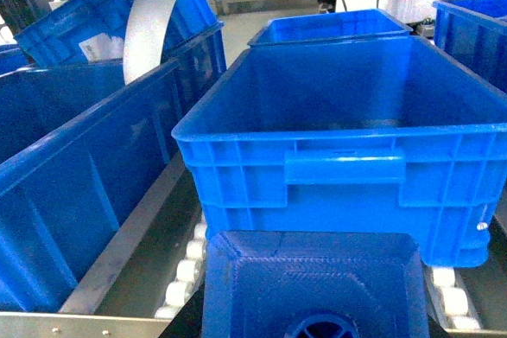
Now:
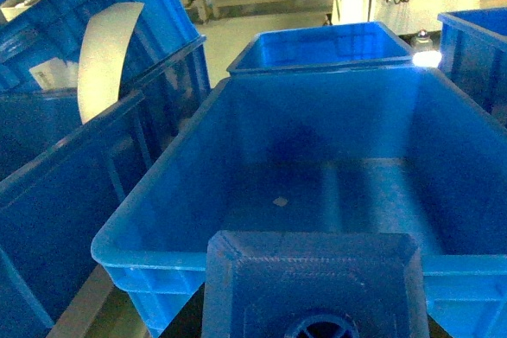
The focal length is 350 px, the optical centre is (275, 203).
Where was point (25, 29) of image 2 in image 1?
[79, 8]
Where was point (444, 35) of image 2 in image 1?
[438, 18]
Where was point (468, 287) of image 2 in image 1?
[428, 148]
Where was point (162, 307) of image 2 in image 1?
[219, 182]
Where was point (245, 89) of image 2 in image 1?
[264, 58]
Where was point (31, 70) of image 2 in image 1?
[81, 44]
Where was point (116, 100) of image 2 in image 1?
[158, 64]
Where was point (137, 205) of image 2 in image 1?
[197, 115]
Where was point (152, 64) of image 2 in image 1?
[182, 40]
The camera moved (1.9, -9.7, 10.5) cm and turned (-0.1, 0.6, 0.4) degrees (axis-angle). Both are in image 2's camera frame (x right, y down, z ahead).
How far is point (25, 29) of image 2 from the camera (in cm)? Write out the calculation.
Same point in image 1: (79, 8)
Lens distortion: small
With the camera's turn undone = (79, 8) rotated by (0.1, -0.6, -0.4) degrees = (73, 7)
Disparity in x = 73 − 25 = 48 px
Pixels from centre = 73 − 275 = -202 px
Depth = (focal length × move right − pixels from centre × move ahead) / disparity = (350 × 1.9 − (-202) × 10.5) / 48 = (665 − (-2121)) / 48 = 2786 / 48 = 58.0 cm
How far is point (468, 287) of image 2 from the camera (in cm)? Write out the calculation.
Same point in image 1: (428, 148)
Lens distortion: small
With the camera's turn undone = (428, 148) rotated by (0.1, -0.6, -0.4) degrees = (423, 147)
Disparity in y = 147 − 287 = -140 px
Pixels from centre = 147 − 203 = -56 px
Depth = (focal length × move down − pixels from centre × move ahead) / disparity = (350 × (-9.7) − (-56) × 10.5) / (-140) = (-3395 − (-588)) / (-140) = -2807 / (-140) = 20.1 cm
